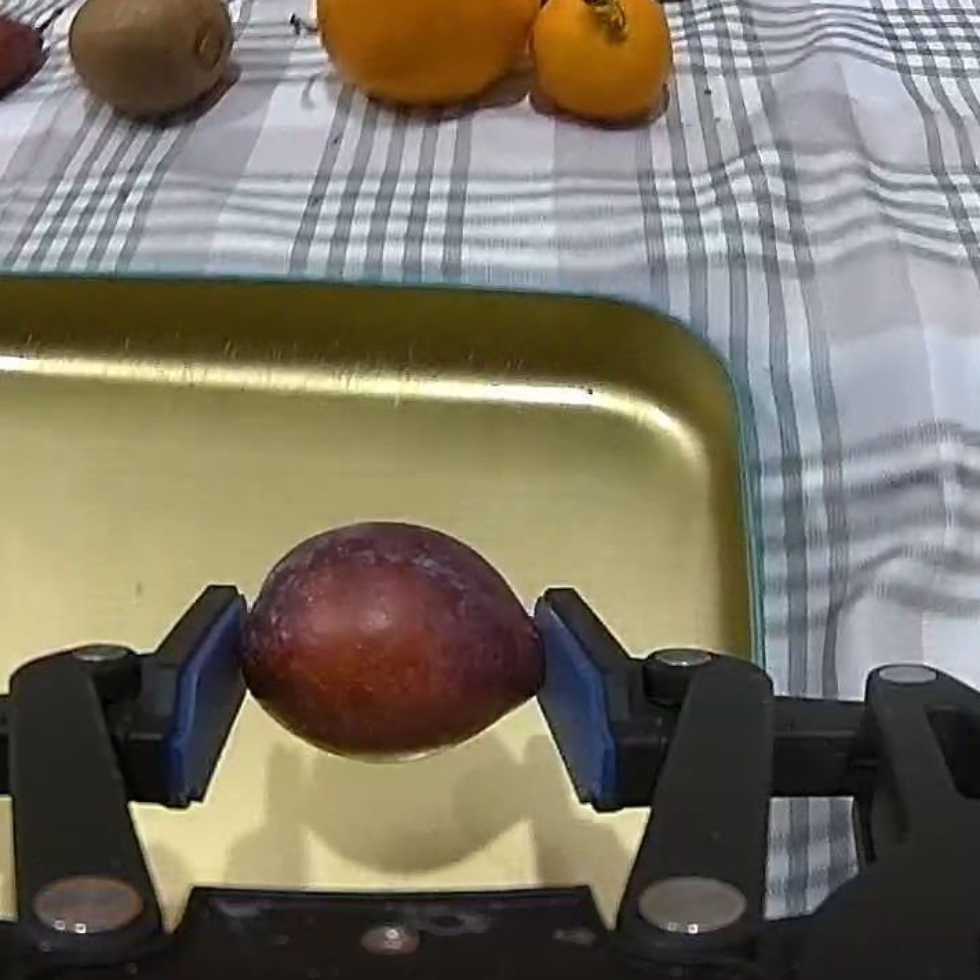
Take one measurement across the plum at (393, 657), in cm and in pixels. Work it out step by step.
Real size ≈ 3.0 cm
Endpoints: (366, 523), (413, 756)
Apparent size = √((413 - 366)² + (756 - 523)²) = 238 px
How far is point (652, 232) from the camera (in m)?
0.267
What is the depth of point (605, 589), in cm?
22.8
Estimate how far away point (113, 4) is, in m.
0.327
